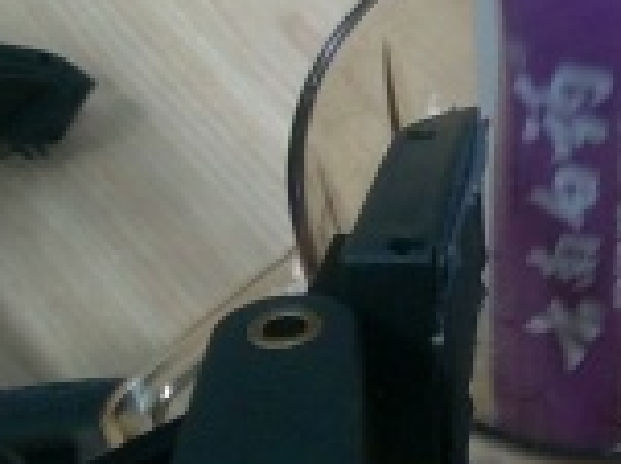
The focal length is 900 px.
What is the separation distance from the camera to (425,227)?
0.259 ft

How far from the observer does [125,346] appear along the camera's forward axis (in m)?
0.21

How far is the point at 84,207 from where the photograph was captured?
0.758 ft

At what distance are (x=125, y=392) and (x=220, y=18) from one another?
0.371ft

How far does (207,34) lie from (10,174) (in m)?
0.06

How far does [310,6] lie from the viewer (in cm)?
24.9

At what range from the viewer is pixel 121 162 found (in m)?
0.24

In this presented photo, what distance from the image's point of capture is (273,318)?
77 mm

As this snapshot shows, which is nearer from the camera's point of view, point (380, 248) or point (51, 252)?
point (380, 248)

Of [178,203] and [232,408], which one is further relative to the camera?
[178,203]

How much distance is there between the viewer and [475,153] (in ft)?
0.30

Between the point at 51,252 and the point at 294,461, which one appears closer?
the point at 294,461

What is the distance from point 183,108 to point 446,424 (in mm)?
174

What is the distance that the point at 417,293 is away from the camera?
75 millimetres

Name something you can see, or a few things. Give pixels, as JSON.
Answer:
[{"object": "glass", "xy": [355, 96]}]

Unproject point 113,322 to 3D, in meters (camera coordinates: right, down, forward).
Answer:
(-0.042, 0.019, 0.216)

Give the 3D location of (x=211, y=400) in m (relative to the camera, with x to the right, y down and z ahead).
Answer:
(-0.006, 0.012, 0.068)

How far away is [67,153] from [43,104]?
16 millimetres
